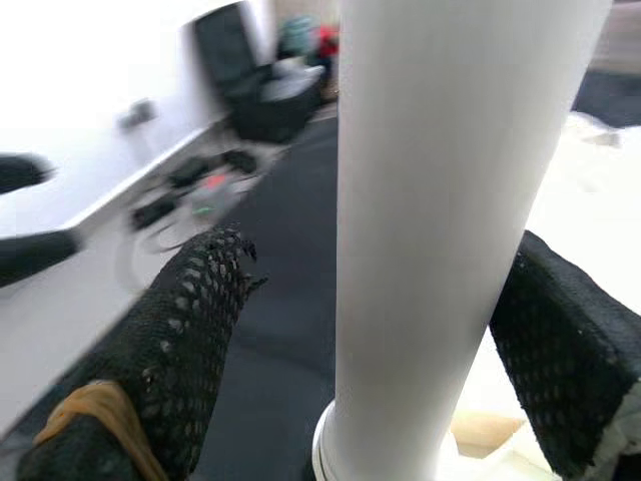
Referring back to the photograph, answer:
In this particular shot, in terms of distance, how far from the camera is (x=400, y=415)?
0.092 metres

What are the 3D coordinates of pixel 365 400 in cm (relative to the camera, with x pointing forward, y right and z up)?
(9.3, 1.0, -3.9)

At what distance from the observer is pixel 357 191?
0.066 metres

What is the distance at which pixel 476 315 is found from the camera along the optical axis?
74 millimetres

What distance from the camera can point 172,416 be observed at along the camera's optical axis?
6.1 cm

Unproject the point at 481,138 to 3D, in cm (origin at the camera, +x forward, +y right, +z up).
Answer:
(5.4, 2.2, 1.3)

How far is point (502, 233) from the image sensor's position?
62 mm

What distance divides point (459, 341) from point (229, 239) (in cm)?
5.3

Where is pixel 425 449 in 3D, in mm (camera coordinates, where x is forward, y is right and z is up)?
(103, 27, -56)

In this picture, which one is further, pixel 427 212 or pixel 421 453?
pixel 421 453

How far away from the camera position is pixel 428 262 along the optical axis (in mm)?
65

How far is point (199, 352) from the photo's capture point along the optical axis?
0.215 ft

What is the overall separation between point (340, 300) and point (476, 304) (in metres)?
0.025

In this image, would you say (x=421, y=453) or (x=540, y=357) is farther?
(x=421, y=453)

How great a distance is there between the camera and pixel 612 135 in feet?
1.325

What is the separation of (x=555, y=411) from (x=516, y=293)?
0.020 meters

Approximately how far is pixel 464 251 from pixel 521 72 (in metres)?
0.027

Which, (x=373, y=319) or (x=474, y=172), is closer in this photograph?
(x=474, y=172)

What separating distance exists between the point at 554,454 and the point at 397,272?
0.133 ft

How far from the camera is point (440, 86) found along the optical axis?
0.169ft
